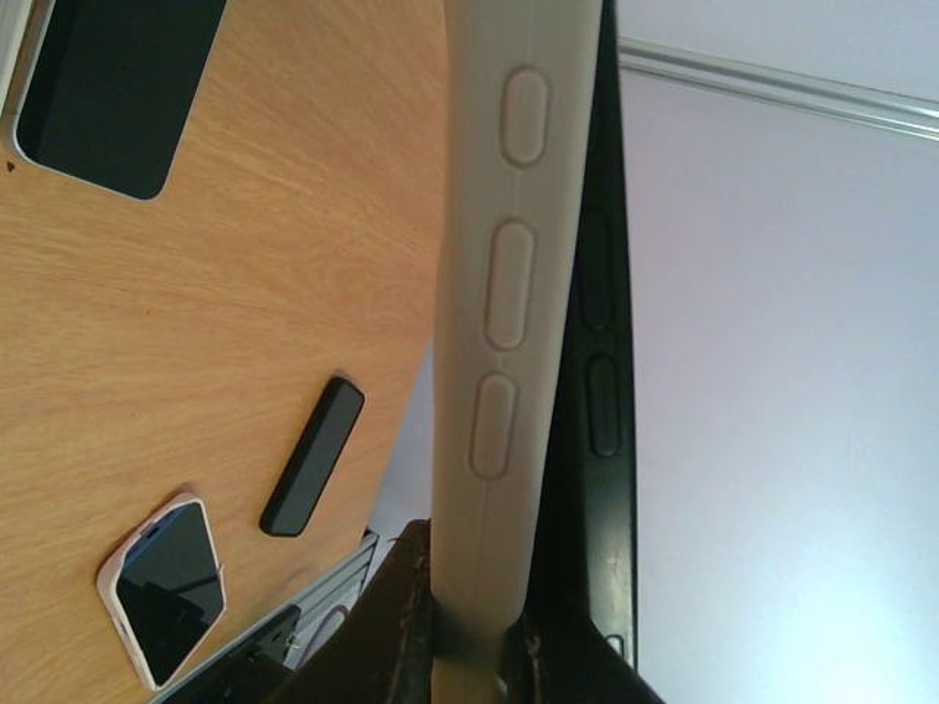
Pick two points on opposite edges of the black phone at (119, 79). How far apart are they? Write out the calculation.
Actual size ≈ 6.6 cm
Opposite edges: (38, 52), (191, 103)
Apparent size = √((191 - 38)² + (103 - 52)²) = 161 px
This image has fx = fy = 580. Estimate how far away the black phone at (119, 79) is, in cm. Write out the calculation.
Depth = focal length · actual size / apparent size = 580 · 6.6 / 161 = 23.8 cm
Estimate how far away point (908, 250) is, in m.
0.655
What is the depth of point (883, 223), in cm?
66.0
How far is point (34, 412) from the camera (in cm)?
25.7
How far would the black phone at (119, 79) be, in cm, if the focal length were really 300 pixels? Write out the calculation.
Depth = focal length · actual size / apparent size = 300 · 6.6 / 161 = 12.3 cm
